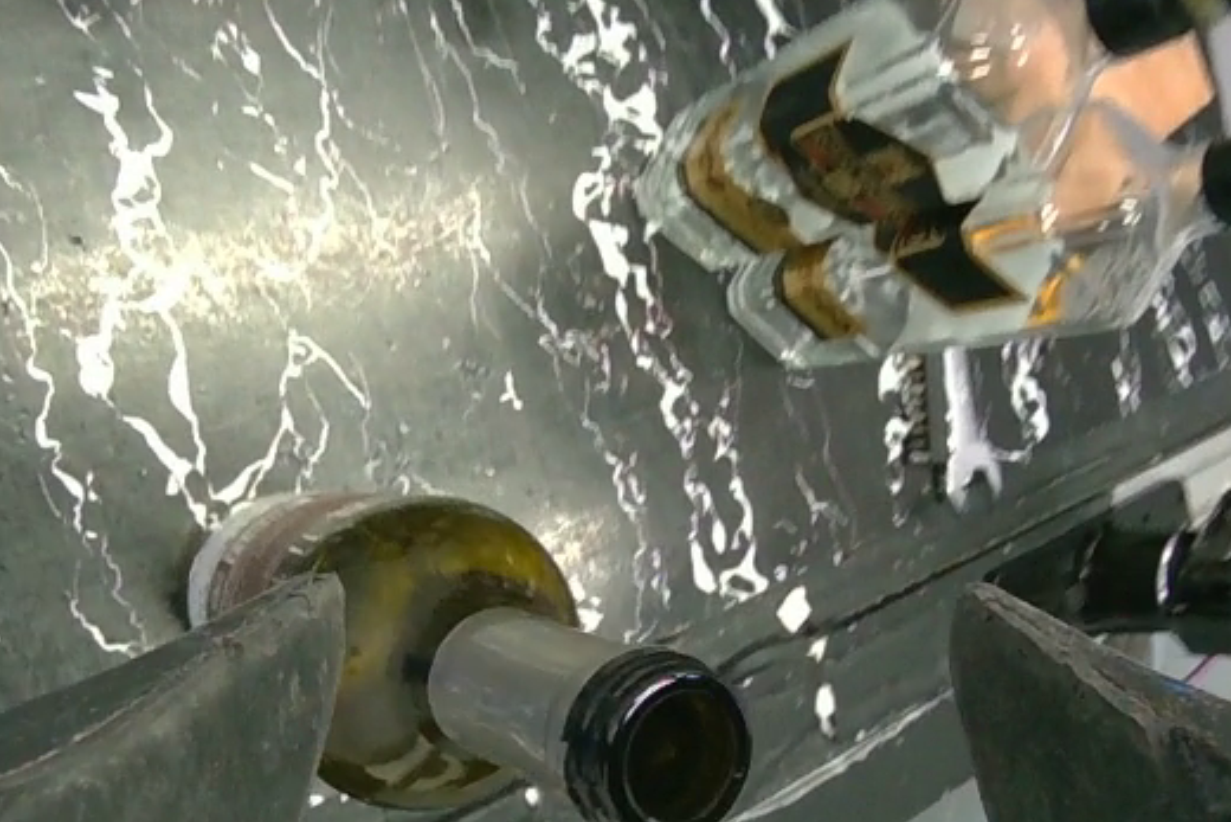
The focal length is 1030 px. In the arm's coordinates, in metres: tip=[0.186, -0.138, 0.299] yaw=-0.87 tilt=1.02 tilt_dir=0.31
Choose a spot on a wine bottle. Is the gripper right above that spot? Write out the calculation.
Wine bottle: at (1042, 259)
Where the gripper would land: (436, 568)
Gap right in the picture ≈ 0.226 m
Gap up in the picture ≈ 0.102 m
Picture right, in the arm's axes = (cos(yaw), sin(yaw)) = (cos(-0.87), sin(-0.87)) = (0.645, -0.764)
Picture up, in the arm's axes = (-sin(yaw), cos(yaw)) = (0.764, 0.645)
Move = gap right × picture right + gap up × picture up = 0.226 × (0.645, -0.764) + 0.102 × (0.764, 0.645) = (0.224, -0.107) m
Goal = tip + move = (0.186, -0.138) + (0.224, -0.107) = (0.410, -0.245) m
Length of the move = √(0.224² + (-0.107)²) = 0.248 m
Lined up (within 0.02 m)? 0.248 ≥ 0.02, so no
